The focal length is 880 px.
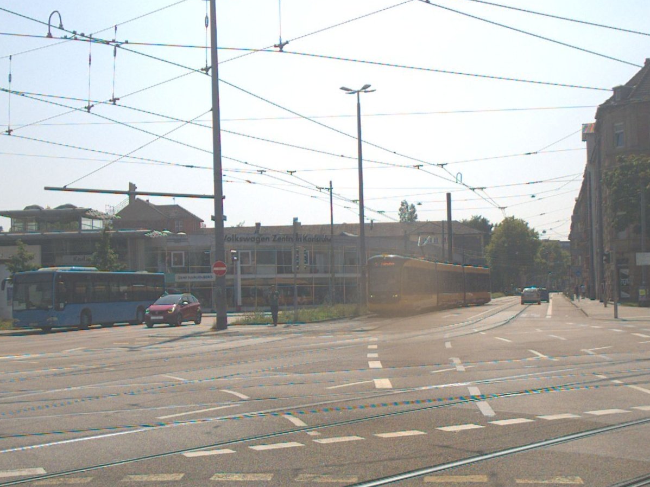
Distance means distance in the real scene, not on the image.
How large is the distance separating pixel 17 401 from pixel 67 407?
1.41 m

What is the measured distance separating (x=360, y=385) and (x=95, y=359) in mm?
9938

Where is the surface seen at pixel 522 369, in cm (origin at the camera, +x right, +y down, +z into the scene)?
(358, 217, 1589)

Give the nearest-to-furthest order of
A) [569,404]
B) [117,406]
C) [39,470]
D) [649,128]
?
[39,470]
[569,404]
[117,406]
[649,128]

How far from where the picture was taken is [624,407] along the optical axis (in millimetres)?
10399

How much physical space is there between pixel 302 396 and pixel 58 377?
6.23 metres

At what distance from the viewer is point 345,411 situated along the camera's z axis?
1069 cm

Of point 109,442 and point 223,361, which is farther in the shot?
point 223,361

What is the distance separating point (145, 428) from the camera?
9.82m

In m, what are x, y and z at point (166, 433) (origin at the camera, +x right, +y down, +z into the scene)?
(-1.72, 1.96, 9.40)

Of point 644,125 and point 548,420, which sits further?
point 644,125

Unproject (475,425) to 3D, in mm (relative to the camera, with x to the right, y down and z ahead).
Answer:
(1639, 1894, 9508)

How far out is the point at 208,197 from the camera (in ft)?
121

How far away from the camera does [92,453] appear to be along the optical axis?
26.6 feet

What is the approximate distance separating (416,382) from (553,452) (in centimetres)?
629

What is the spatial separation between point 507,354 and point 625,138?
5689 cm

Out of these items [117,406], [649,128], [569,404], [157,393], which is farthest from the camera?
[649,128]

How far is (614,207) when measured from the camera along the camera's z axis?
204 feet

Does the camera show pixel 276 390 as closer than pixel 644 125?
Yes

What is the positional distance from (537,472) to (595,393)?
5223mm

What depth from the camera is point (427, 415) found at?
33.4ft

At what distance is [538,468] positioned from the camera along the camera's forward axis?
23.0 feet

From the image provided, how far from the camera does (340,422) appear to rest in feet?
33.1
